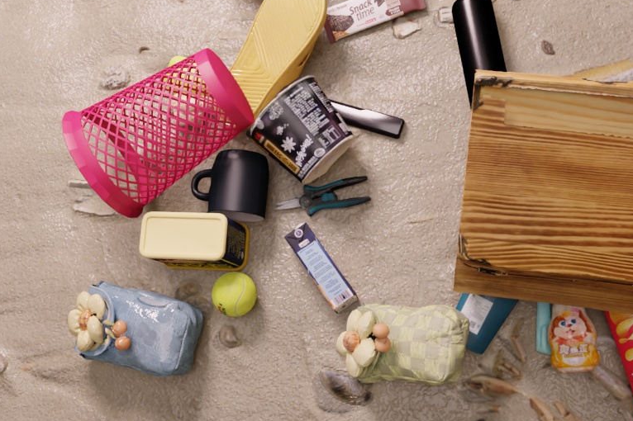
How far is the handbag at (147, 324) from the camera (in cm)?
109.9
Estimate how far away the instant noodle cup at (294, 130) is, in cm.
110.8
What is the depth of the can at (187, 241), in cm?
111.4
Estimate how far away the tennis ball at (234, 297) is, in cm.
110.7
